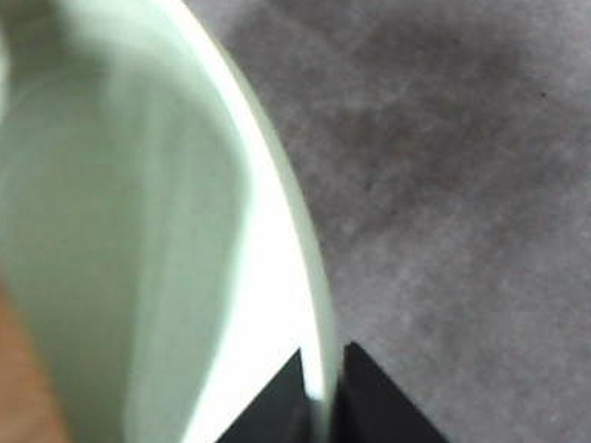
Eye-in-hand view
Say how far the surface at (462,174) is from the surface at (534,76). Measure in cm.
About 3.6 centimetres.
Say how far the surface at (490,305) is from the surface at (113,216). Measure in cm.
About 10.8 centimetres.
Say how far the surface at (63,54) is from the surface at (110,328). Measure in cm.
About 7.1 centimetres.
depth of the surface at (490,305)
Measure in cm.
About 19.9 centimetres.
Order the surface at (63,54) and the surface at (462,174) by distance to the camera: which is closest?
The surface at (63,54).
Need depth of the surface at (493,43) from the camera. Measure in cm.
About 21.1 centimetres.
